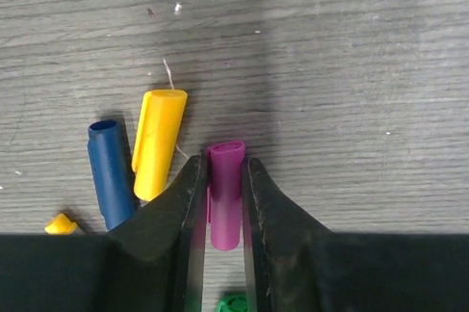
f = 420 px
[request] Reading the image from its left edge, does the blue cap located at (x=105, y=145) come later than the purple cap located at (x=226, y=152)?
[reply] no
[request] To touch the blue cap located at (x=105, y=145) and then the purple cap located at (x=226, y=152), should the gripper travel to the left or right?
[reply] right
[request] Taking x to grow rightward, would the offset dx = x_object - x_centre for the yellow cap located at (x=164, y=101) be positive or negative?
[reply] negative
